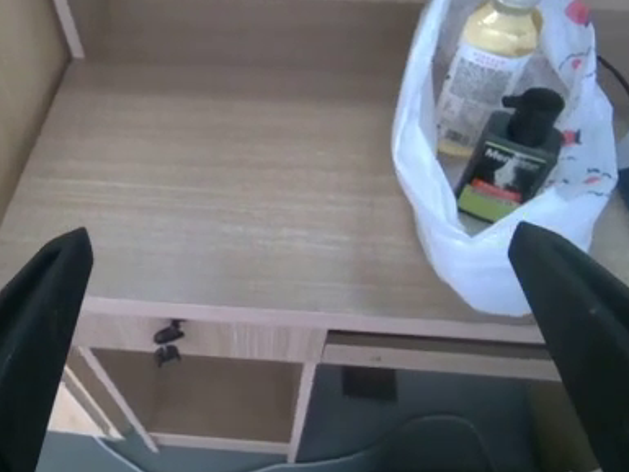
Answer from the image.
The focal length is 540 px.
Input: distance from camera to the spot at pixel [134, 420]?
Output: It's about 86.7 centimeters away.
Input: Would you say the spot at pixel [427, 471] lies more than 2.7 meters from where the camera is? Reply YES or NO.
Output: NO
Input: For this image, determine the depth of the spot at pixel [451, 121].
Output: Around 56.5 centimeters.
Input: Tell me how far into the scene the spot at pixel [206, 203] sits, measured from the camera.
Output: Its depth is about 52.6 centimeters.
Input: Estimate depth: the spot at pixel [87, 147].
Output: Looks like 55.6 centimeters.
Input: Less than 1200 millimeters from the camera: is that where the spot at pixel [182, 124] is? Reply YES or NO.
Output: YES
